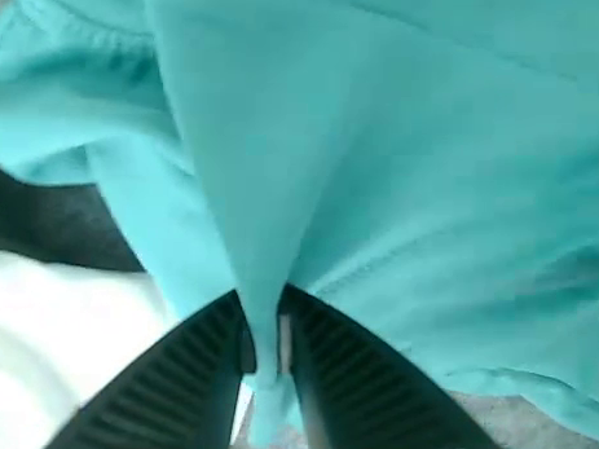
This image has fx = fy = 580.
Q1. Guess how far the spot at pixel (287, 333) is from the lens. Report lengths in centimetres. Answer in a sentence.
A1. Looking through the camera, the spot at pixel (287, 333) is about 12.4 cm away.

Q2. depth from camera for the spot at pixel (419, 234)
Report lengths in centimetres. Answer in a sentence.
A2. The spot at pixel (419, 234) is at a depth of 15.7 cm.

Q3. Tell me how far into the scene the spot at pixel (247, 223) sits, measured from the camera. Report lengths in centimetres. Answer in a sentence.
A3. Seen from the camera, the spot at pixel (247, 223) lies at a depth of 13.9 cm.

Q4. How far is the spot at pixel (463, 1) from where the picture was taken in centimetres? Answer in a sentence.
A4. The spot at pixel (463, 1) lies at roughly 14.0 cm from the camera.

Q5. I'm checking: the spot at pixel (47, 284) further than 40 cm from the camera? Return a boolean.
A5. false

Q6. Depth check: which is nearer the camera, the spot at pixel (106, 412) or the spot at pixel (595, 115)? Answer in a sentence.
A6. Looking at the spot at pixel (106, 412) and the spot at pixel (595, 115), what sits nearer the lens is the spot at pixel (106, 412).

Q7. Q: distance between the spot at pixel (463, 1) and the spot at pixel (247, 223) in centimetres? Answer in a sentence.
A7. The spot at pixel (463, 1) and the spot at pixel (247, 223) sit about 7.5 cm from each other.

